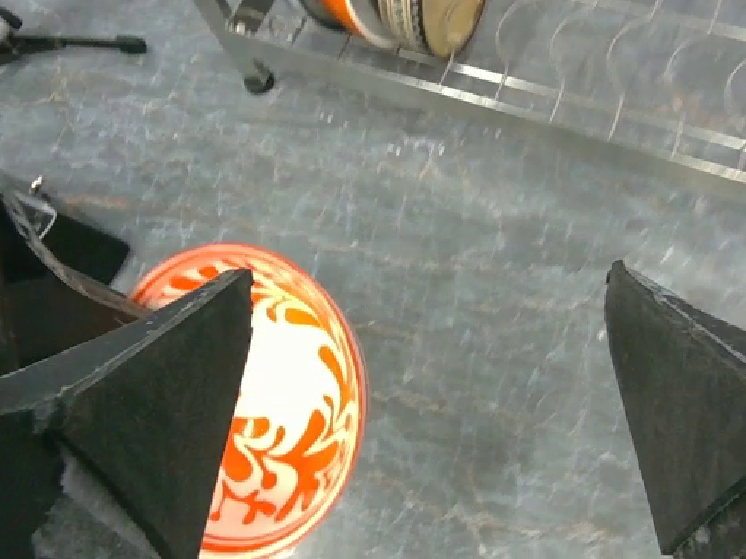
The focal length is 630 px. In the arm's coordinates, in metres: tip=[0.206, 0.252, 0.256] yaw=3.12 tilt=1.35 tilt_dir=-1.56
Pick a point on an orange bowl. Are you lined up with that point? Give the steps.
Orange bowl: at (302, 405)
Where the gripper would land if it went straight down: (487, 422)
Error right in the image ≈ -0.073 m
Error up in the image ≈ -0.008 m (as if seen from straight overhead; perspective puts the point's pixel above the landing spot)
Image right, in the arm's axes = (cos(yaw), sin(yaw)) = (cos(3.12), sin(3.12)) = (-1.000, 0.022)
Image up, in the arm's axes = (-sin(yaw), cos(yaw)) = (-0.022, -1.000)
Move = error right × image right + error up × image up = -0.073 × (-1.000, 0.022) + (-0.008) × (-0.022, -1.000) = (0.073, 0.006) m
Target = tip + move = (0.206, 0.252) + (0.073, 0.006) = (0.279, 0.258) m
Length of the move = √(0.073² + 0.006²) = 0.073 m
Lined up (within 0.02 m)? 0.073 ≥ 0.02, so no
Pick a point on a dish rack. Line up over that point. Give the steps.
Dish rack: at (650, 54)
Where the gripper would land if it went straight down: (487, 422)
Error right in the image ≈ 0.128 m
Error up in the image ≈ 0.254 m
Image right, in the arm's axes = (cos(yaw), sin(yaw)) = (cos(3.12), sin(3.12)) = (-1.000, 0.022)
Image up, in the arm's axes = (-sin(yaw), cos(yaw)) = (-0.022, -1.000)
Move = error right × image right + error up × image up = 0.128 × (-1.000, 0.022) + 0.254 × (-0.022, -1.000) = (-0.134, -0.251) m
Target = tip + move = (0.206, 0.252) + (-0.134, -0.251) = (0.072, 0.001) m
Length of the move = √((-0.134)² + (-0.251)²) = 0.285 m
Lined up before the move (within 0.02 m)? 0.285 ≥ 0.02, so no
